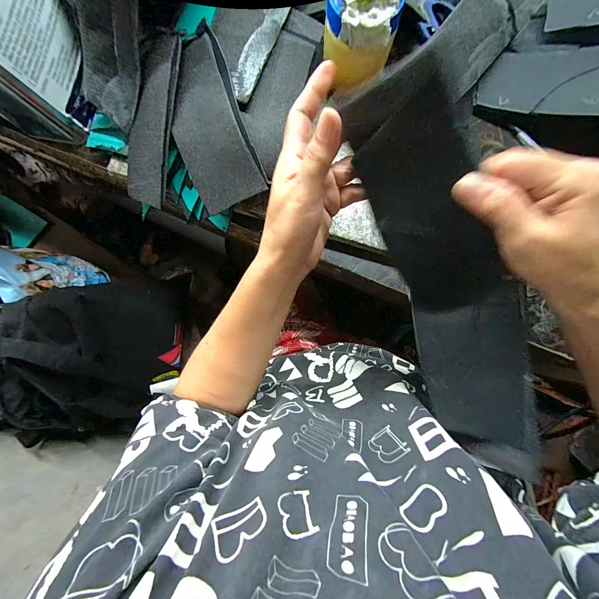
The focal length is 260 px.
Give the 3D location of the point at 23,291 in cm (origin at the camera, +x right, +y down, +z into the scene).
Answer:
(-45.4, -1.3, 42.5)

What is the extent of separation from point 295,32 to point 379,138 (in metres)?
0.244

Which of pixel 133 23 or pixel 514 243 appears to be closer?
pixel 514 243

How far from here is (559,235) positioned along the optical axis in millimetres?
150

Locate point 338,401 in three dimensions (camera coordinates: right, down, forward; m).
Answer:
(0.047, 0.123, 0.312)

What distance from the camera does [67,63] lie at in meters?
0.326

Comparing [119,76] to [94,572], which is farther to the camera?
[119,76]

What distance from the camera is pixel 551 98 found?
0.999 ft

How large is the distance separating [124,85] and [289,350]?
1.379 ft

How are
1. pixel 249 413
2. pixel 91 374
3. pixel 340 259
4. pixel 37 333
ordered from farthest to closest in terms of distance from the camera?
pixel 91 374, pixel 37 333, pixel 340 259, pixel 249 413

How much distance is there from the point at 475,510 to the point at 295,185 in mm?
258

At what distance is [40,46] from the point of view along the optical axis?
0.978ft

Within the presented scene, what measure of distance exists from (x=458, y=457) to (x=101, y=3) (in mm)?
527

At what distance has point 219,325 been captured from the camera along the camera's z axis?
10.20 inches

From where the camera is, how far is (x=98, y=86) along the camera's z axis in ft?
1.004

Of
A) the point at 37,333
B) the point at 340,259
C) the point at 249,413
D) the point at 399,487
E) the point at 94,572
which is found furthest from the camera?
the point at 37,333

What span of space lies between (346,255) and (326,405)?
0.187 metres

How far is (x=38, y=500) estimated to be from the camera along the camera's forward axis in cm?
39.1

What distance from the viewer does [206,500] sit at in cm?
18.1

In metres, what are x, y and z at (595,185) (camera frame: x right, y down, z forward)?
(0.161, -0.062, 0.140)

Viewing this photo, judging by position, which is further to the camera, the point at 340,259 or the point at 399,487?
the point at 340,259

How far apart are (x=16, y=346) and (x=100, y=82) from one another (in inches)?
14.56

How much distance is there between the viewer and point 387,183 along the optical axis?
0.193 meters
